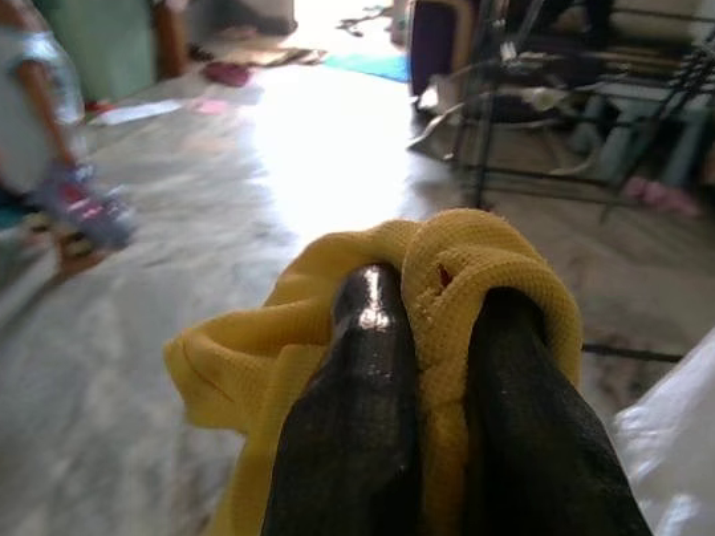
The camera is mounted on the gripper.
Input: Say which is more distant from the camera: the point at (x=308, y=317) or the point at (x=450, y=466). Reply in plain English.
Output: Between the point at (x=308, y=317) and the point at (x=450, y=466), the greater distance from the camera belongs to the point at (x=308, y=317).
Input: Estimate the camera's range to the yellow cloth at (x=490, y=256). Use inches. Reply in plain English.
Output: The yellow cloth at (x=490, y=256) is at a depth of 2.8 inches.
